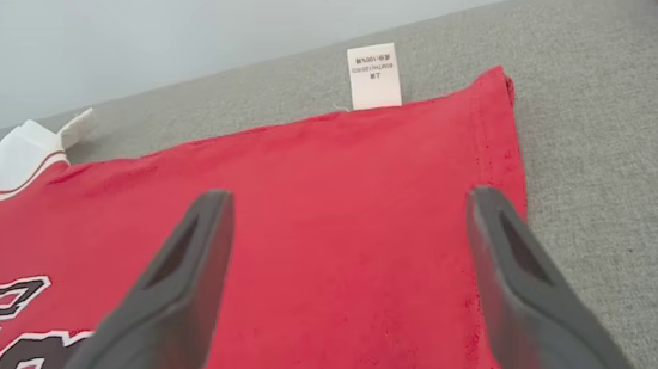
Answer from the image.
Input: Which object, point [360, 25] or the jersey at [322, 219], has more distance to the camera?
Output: point [360, 25]
